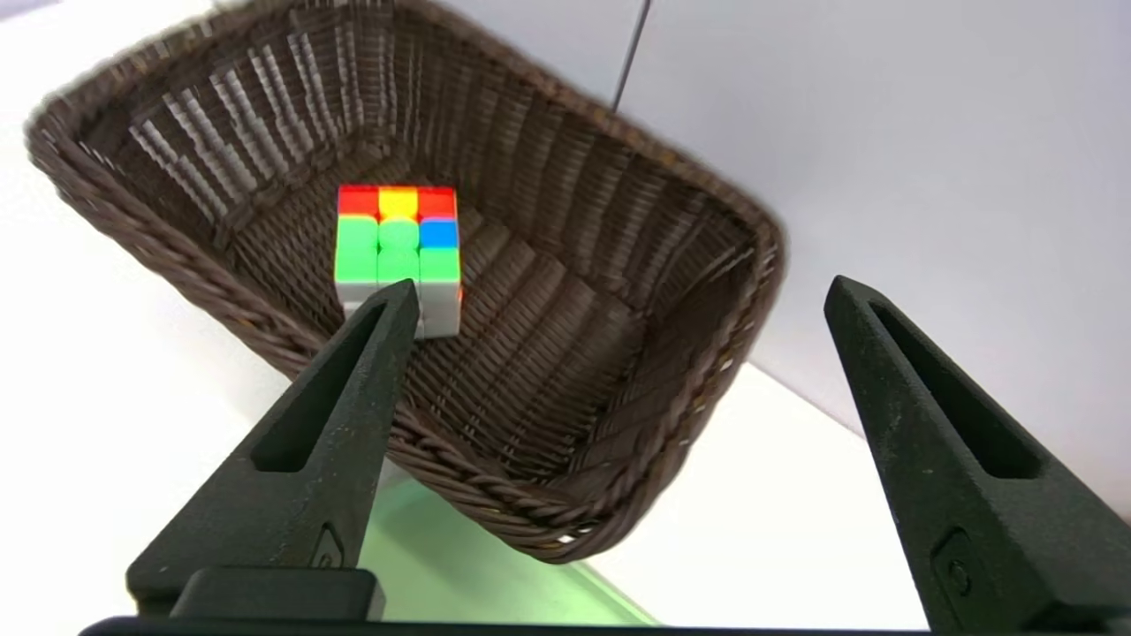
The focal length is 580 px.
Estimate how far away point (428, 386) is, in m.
0.30
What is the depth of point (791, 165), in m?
0.26
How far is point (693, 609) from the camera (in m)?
0.27
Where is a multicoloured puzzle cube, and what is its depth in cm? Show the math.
Position in the image: (398, 252)
Opposite edges: (335, 261), (460, 264)
Apparent span = √((460 − 335)² + (264 − 261)²) = 125 px
Physical span ≈ 5.4 cm
Distance from the camera = focal length × physical span / apparent span = 580 × 5.4 / 125 = 25.1 cm
